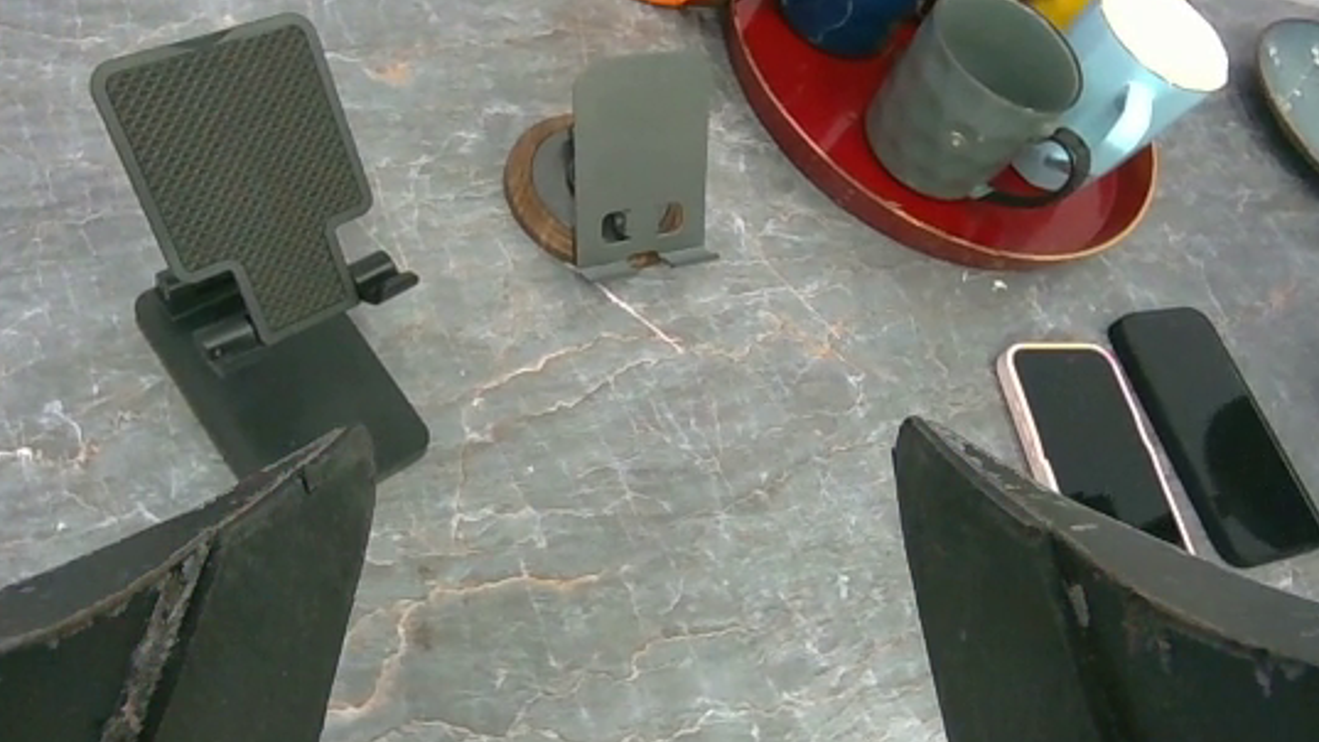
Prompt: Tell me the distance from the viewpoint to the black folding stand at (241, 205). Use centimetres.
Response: 29.6 cm.

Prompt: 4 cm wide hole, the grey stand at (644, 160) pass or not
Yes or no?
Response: No.

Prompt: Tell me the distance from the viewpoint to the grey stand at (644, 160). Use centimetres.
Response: 43.5 cm.

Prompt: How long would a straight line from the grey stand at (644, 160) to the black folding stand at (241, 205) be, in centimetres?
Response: 19.0 cm.

